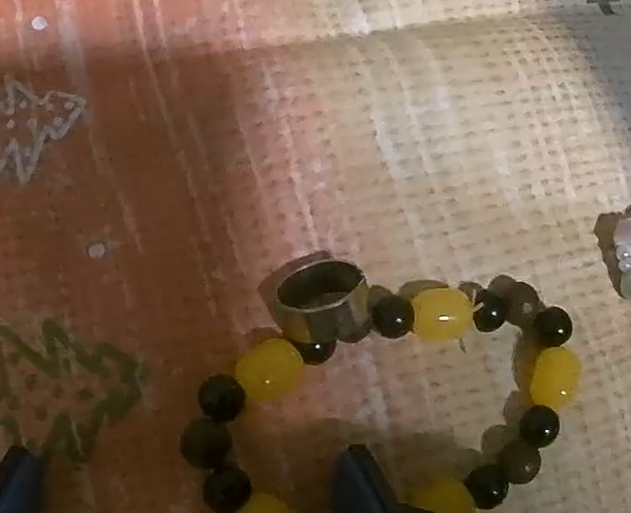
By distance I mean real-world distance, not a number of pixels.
Give me the direct distance from pixel (x=539, y=34) to pixel (x=284, y=408). Round it. Answer: 13 cm
What's the spatial distance between pixel (x=31, y=188) and pixel (x=347, y=83)? Round it. Answer: 8 cm
How far would I have to move to get from pixel (x=99, y=385) to pixel (x=613, y=124) in a straight line? Round it. Answer: 16 cm
please estimate depth for pixel (x=539, y=34)
Round it. Answer: 16 cm
Depth check: which is nearer the camera, pixel (x=99, y=385) or pixel (x=513, y=248)? Answer: Pixel (x=99, y=385)
What distance is pixel (x=347, y=83) from the camera at? Round it. Answer: 14 cm
